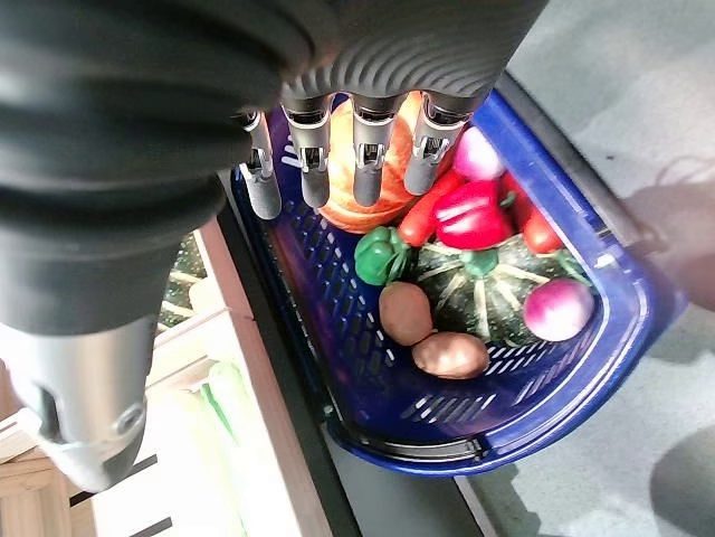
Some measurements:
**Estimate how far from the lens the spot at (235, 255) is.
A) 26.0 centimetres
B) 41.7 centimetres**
B

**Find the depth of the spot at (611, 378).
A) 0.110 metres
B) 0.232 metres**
B

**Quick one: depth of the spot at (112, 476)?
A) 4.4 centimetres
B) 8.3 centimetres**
B

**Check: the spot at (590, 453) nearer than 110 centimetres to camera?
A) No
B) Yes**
B

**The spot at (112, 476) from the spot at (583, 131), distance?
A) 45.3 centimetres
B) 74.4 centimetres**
B

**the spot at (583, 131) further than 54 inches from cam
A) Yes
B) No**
B

